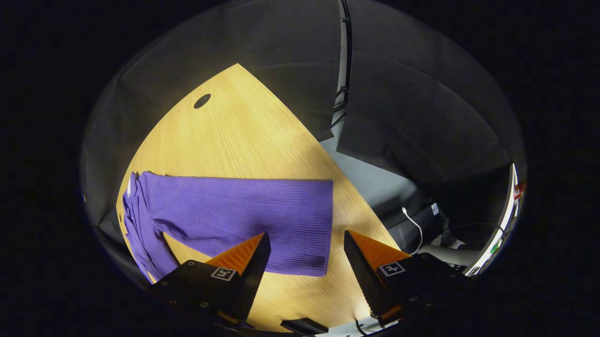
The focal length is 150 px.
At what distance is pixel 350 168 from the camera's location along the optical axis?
1.011 m

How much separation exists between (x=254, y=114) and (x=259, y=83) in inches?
4.42

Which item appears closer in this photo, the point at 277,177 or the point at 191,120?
the point at 277,177

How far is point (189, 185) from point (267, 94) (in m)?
0.232

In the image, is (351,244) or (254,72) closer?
(351,244)

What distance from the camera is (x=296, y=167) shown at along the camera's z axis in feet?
0.615

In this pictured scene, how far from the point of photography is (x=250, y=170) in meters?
0.198

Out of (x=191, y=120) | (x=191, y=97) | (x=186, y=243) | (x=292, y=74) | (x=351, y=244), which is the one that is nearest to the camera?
(x=351, y=244)

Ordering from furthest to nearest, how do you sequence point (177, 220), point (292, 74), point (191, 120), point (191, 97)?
1. point (292, 74)
2. point (191, 97)
3. point (191, 120)
4. point (177, 220)

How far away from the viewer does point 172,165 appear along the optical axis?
23.8 cm

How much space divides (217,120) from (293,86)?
42.0 centimetres

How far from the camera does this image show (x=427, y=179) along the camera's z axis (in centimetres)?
66.6

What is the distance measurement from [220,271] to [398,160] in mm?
963

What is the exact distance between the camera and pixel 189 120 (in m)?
0.274

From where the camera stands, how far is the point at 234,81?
29.0 cm

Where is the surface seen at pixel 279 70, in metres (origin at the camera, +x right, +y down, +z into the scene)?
(-0.077, -0.424, 0.422)

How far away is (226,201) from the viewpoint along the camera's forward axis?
0.185 metres

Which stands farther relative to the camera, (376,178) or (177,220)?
(376,178)

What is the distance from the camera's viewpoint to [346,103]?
2.410 feet

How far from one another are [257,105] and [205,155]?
13.6 centimetres

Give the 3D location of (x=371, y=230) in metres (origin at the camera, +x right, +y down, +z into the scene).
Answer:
(0.080, 0.073, 0.147)

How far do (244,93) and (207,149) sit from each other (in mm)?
152

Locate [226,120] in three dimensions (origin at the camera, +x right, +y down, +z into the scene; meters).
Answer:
(-0.139, -0.112, 0.241)
